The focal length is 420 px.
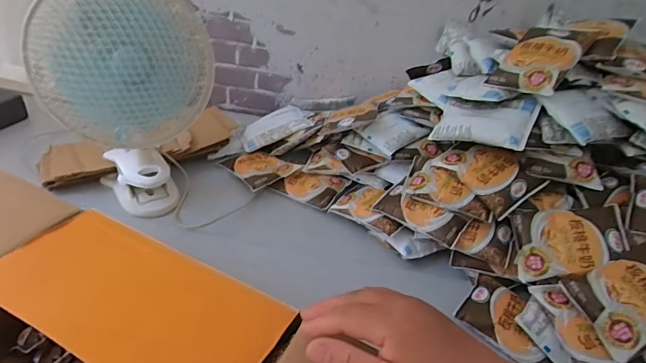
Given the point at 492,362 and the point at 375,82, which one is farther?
the point at 375,82

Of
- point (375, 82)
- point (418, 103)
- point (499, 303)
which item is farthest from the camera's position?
point (375, 82)

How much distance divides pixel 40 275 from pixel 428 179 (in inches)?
18.31

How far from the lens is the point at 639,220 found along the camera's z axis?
0.55 meters

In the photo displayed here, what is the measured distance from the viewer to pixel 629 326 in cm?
44.8

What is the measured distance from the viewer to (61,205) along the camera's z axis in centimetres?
45.3

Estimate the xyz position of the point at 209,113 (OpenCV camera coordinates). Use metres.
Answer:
(-0.217, -0.129, 0.803)

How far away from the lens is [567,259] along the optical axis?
0.52m

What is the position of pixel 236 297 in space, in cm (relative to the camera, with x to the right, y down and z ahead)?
(-8.3, 11.2, 40.7)

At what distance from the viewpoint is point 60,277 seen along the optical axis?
39.3 cm

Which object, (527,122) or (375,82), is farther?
(375,82)

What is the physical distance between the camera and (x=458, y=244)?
57.7 centimetres

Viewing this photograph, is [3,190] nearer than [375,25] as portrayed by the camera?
Yes

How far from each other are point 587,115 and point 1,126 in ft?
3.16

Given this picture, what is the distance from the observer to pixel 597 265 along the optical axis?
19.63 inches

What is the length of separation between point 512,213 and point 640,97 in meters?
0.23

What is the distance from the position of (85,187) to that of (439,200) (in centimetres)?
54.3

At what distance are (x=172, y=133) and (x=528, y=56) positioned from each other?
0.51 meters

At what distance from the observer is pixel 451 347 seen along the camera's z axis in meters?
0.28

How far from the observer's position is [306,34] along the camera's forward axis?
849mm

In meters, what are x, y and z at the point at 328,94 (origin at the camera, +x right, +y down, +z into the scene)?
(0.012, -0.189, 0.909)

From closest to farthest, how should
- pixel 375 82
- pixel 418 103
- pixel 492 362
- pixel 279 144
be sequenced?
pixel 492 362, pixel 418 103, pixel 279 144, pixel 375 82

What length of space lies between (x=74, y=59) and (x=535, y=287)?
0.60 meters
